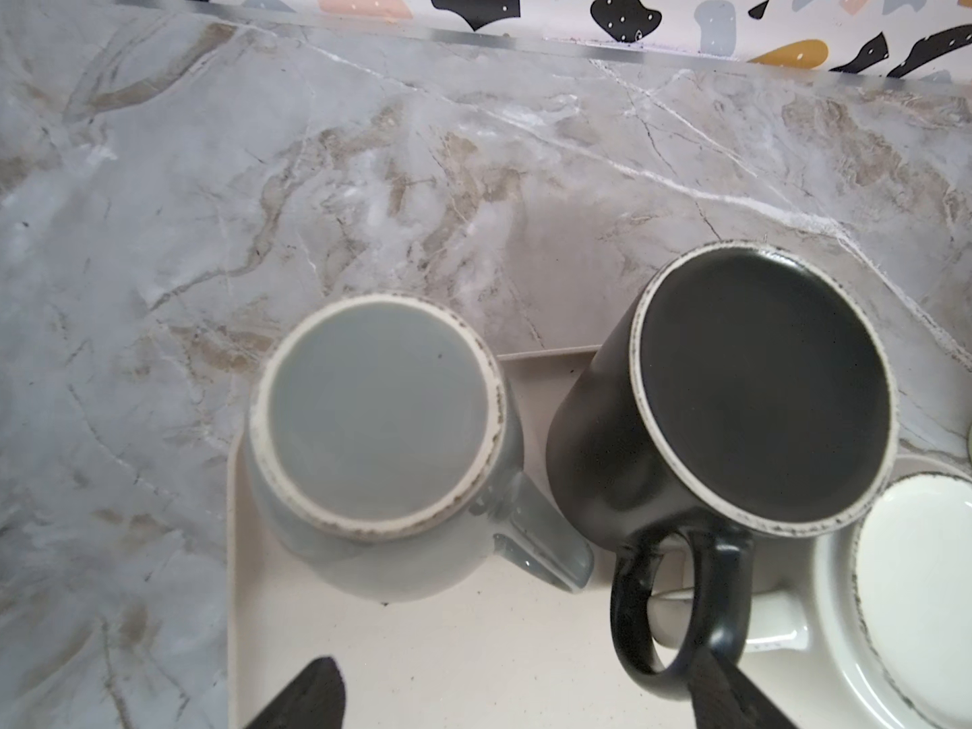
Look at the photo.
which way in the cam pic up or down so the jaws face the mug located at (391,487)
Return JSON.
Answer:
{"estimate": "up"}
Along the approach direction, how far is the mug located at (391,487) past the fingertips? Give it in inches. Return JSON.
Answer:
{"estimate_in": 0.7}
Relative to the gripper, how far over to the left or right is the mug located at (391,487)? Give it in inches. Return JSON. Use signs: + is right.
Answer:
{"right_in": -1.1}
